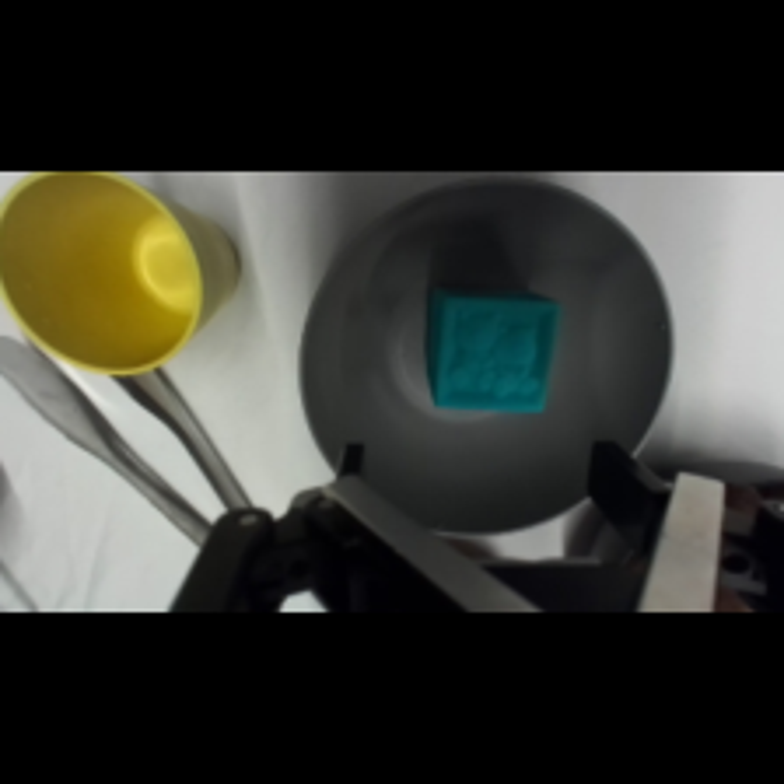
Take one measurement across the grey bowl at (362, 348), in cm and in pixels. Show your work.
Physical size ≈ 17.4 cm
Opposite edges: (346, 253), (635, 450)
Size in pixels = √((635 - 346)² + (450 - 253)²) = 350 px
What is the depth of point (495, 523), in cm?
23.2
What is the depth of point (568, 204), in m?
0.18
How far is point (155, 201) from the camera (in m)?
0.15
